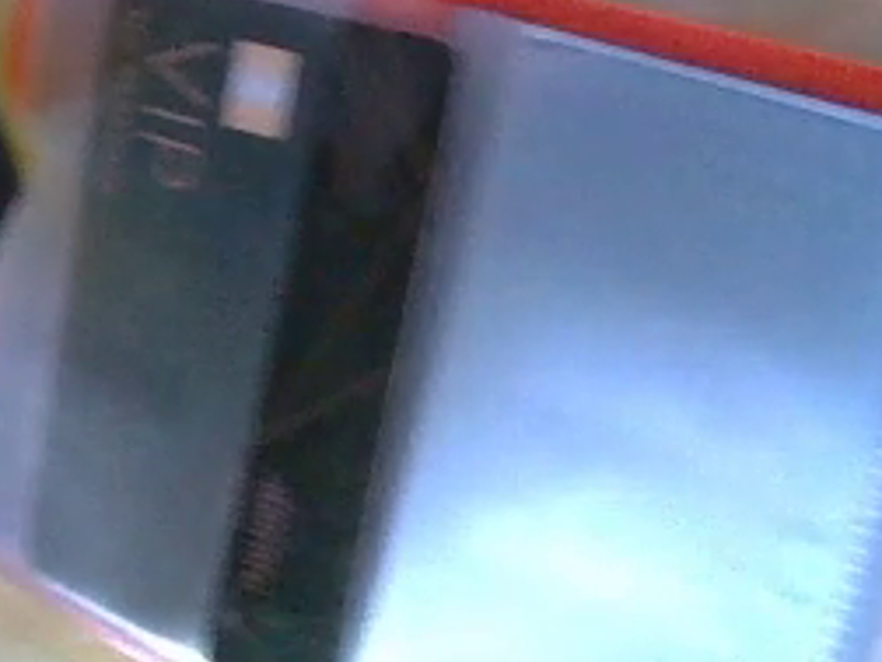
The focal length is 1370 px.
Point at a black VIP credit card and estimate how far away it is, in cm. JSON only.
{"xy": [264, 159], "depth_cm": 17.5}
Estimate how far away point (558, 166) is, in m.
0.16
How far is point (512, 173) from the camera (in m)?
0.16
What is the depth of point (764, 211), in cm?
14.5
